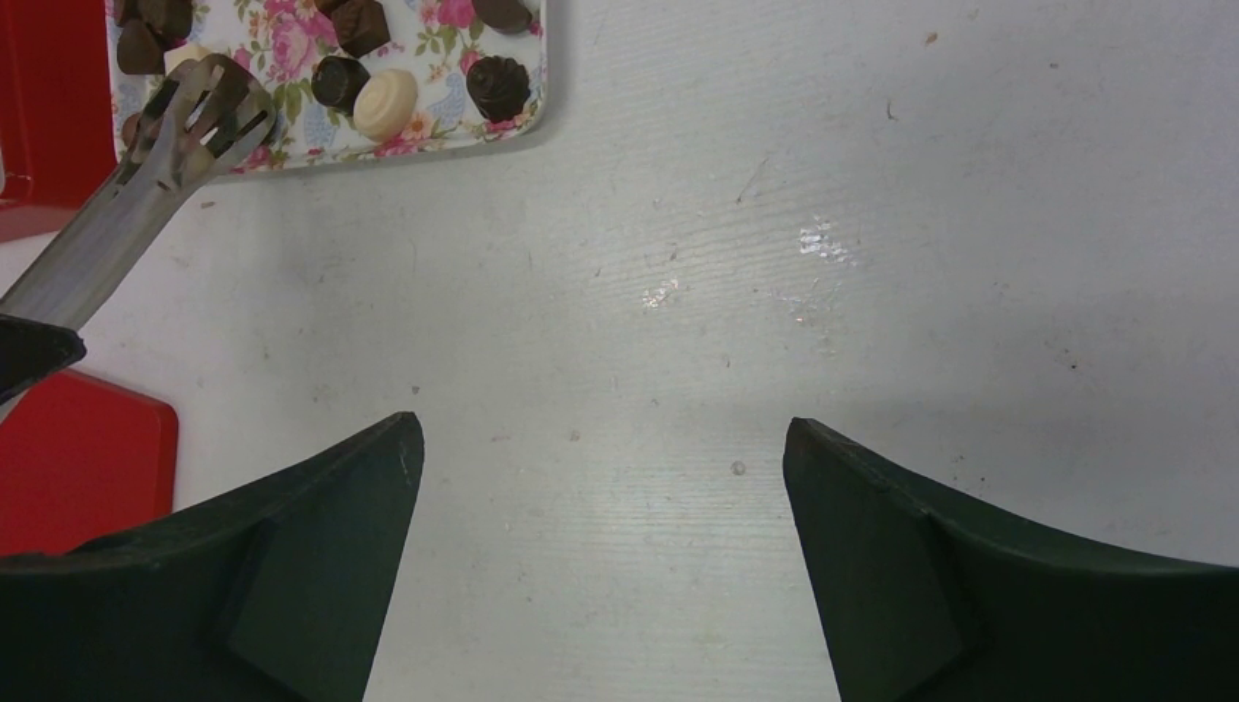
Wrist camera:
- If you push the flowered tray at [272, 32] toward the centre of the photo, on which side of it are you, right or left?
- left
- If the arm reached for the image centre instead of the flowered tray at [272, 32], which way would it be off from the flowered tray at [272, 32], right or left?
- right
